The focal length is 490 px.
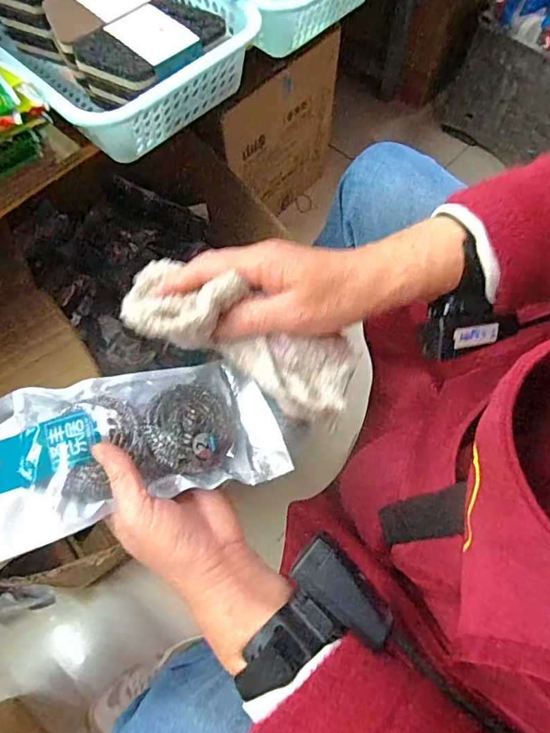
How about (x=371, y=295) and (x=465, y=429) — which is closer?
(x=371, y=295)

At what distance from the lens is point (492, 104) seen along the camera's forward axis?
1.047 metres

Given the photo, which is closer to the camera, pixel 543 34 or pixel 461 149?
pixel 543 34

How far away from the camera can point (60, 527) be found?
0.320m

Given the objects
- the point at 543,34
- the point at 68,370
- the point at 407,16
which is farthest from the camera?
the point at 407,16

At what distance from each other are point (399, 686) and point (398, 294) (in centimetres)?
22.7

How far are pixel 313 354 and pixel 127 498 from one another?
14.8 centimetres

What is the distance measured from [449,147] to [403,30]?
0.282 metres

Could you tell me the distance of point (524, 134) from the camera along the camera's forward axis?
1.040 meters

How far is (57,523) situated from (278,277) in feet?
0.682

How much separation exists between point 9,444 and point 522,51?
1.101 m

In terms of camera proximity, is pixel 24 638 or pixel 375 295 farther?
pixel 24 638

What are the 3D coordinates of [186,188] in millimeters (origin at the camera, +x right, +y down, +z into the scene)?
(-150, -305, 829)

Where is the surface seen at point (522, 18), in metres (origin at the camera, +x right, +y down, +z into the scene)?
(0.479, -0.675, 0.915)

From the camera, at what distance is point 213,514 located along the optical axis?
35.3cm

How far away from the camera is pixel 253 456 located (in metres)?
0.389

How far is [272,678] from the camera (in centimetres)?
29.0

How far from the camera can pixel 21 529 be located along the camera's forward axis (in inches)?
12.35

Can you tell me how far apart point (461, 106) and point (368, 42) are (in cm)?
25.8

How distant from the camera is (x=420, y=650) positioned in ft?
1.148

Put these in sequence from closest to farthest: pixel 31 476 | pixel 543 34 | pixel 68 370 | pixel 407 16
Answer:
pixel 31 476, pixel 68 370, pixel 543 34, pixel 407 16

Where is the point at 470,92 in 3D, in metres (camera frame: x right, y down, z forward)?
(0.433, -0.608, 1.059)

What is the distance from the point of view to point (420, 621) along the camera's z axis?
0.369 m
